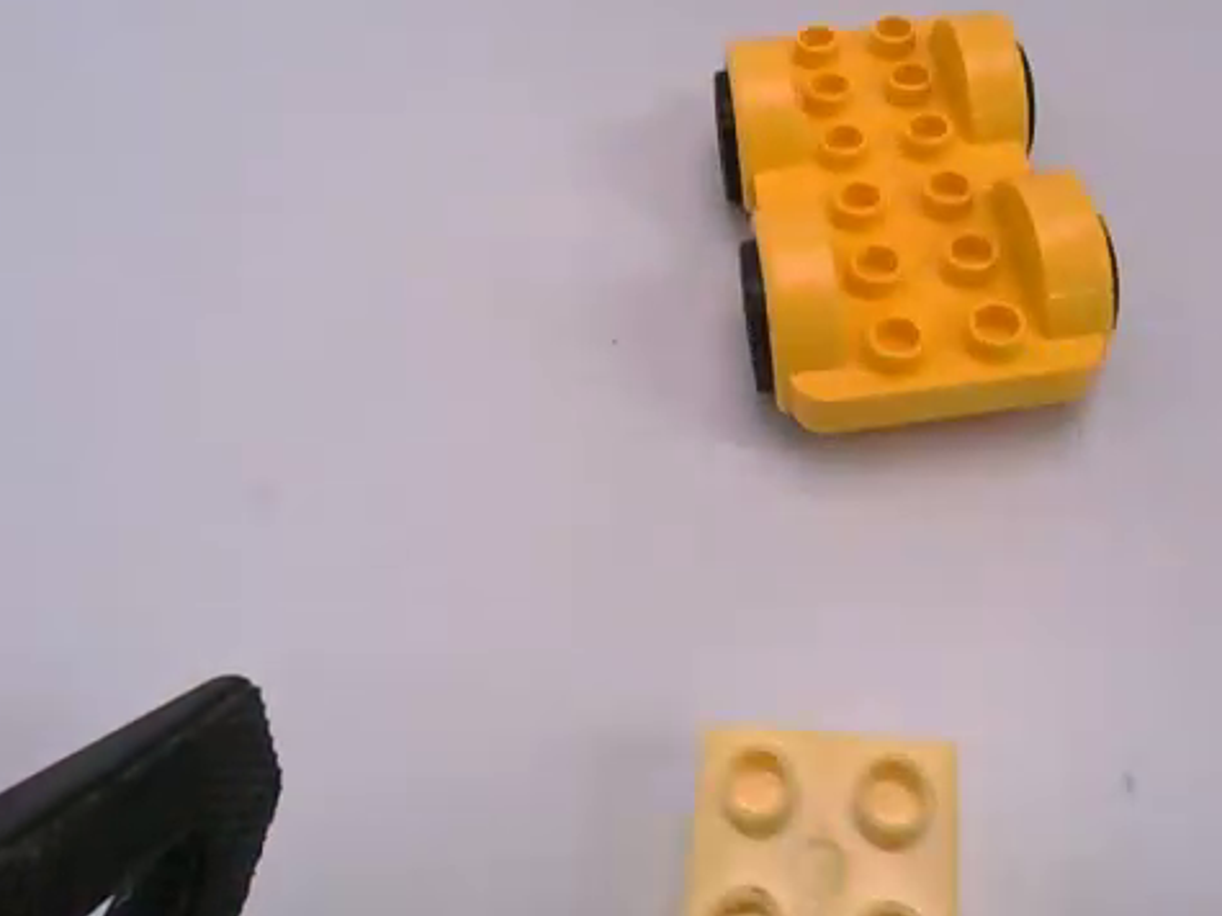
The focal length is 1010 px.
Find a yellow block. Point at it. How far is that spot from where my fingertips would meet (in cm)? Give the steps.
Where the fingertips would meet: pixel (762, 734), depth ~ 9.5 cm
Yellow block: pixel (824, 860), depth ~ 11.8 cm
Forward = object depth - fingertip depth = 11.8 - 9.5 = 2.3 cm
Right of the fingertips ~ 0.7 cm
Down from the fingertips ~ 2.4 cm
Distance = sqrt(forward**2 + right**2 + down**2) = sqrt(2.3**2 + 0.7**2 + 2.4**2) = 3.4 cm
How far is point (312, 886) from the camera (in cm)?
13.7
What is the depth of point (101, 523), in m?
0.174
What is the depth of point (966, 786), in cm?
14.0
